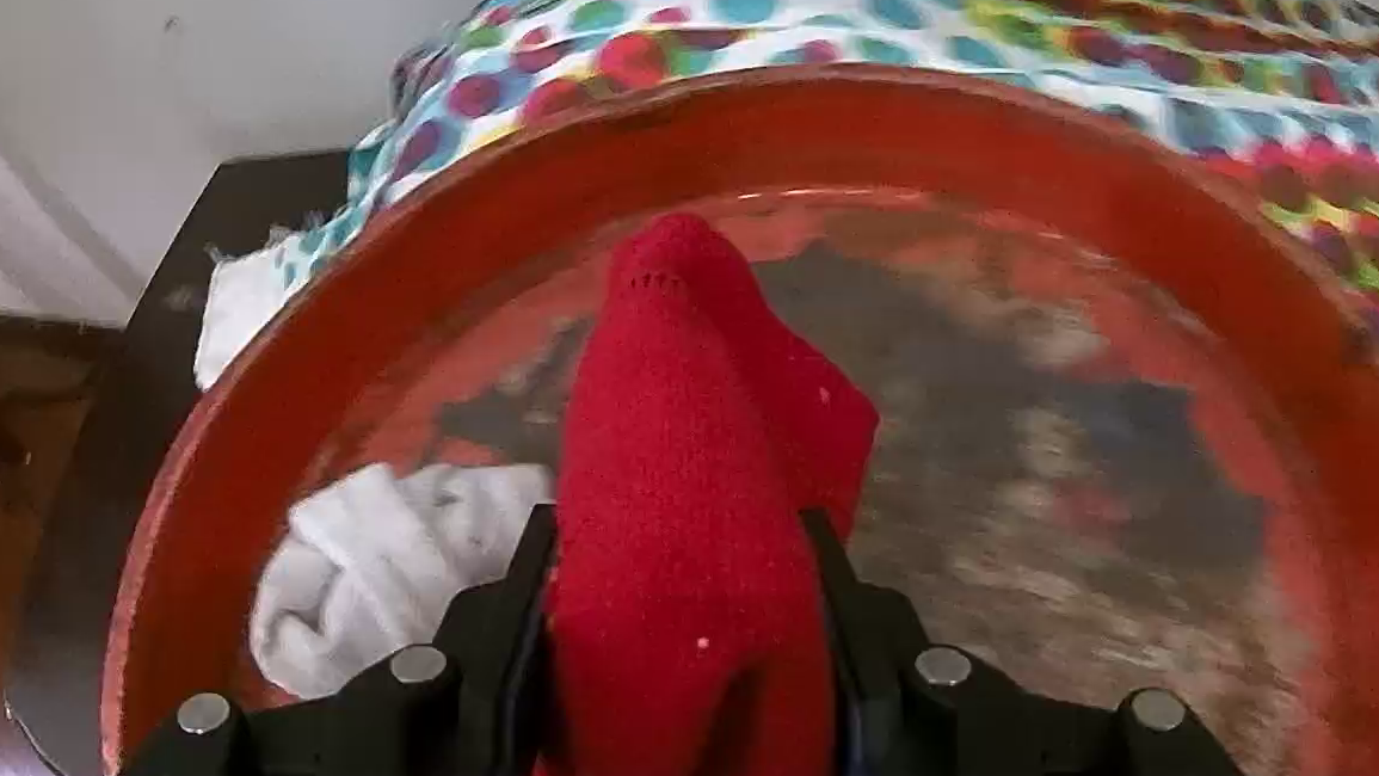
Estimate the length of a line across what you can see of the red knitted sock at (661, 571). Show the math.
Physical size ~ 3.3 cm
Endpoints: (556, 559), (822, 590)
Apparent size = sqrt((822 - 556)**2 + (590 - 559)**2) = 268 px
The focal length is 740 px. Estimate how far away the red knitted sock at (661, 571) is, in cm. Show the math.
Distance from the camera = focal length * physical size / apparent size = 740 * 3.3 / 268 = 9.1 cm
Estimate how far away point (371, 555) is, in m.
0.136
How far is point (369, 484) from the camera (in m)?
0.146
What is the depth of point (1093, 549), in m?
0.147
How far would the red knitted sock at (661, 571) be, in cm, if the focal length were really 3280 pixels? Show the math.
Distance from the camera = focal length * physical size / apparent size = 3280 * 3.3 / 268 = 40.4 cm
